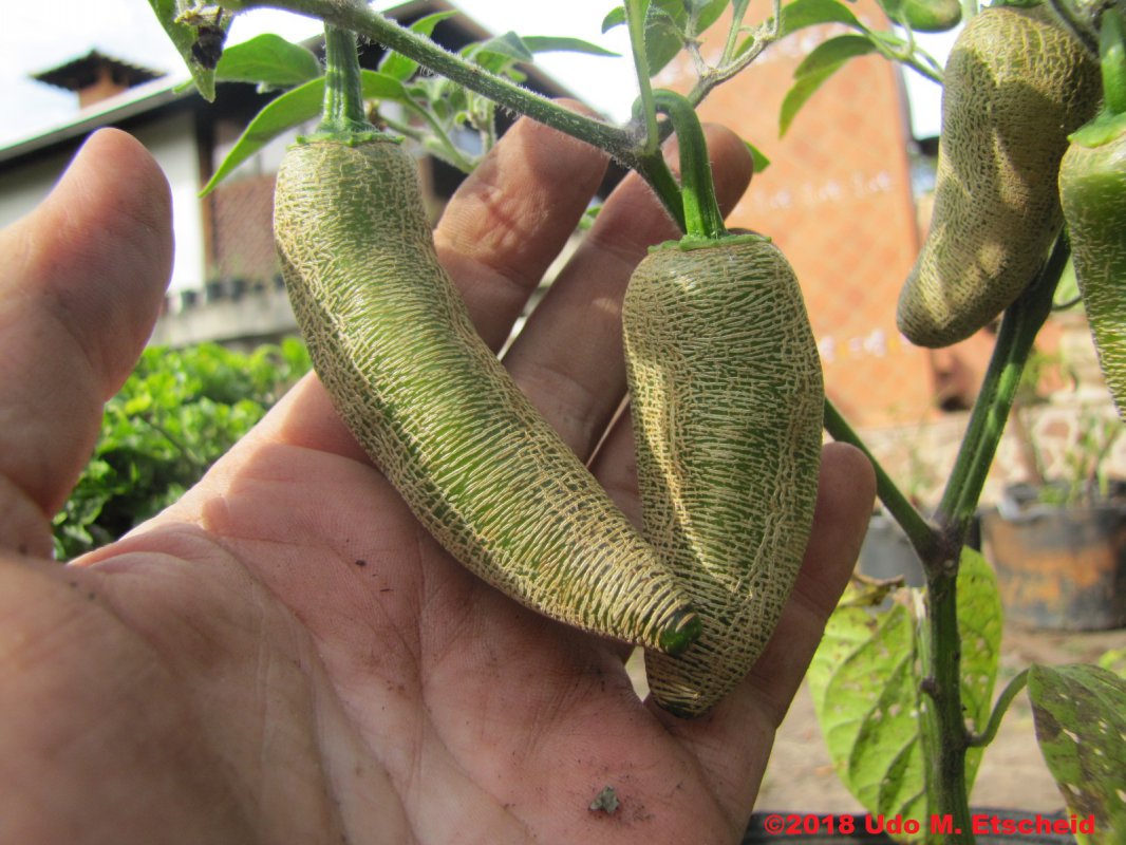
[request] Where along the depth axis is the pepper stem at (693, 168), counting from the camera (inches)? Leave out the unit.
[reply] 9.8
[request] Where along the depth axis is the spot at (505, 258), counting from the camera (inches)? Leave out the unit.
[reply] 12.5
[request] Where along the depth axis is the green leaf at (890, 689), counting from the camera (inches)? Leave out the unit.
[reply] 12.5
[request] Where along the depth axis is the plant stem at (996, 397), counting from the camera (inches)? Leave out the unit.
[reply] 10.4
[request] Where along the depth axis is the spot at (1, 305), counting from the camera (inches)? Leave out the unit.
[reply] 9.2
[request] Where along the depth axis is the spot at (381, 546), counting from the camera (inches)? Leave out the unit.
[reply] 11.0
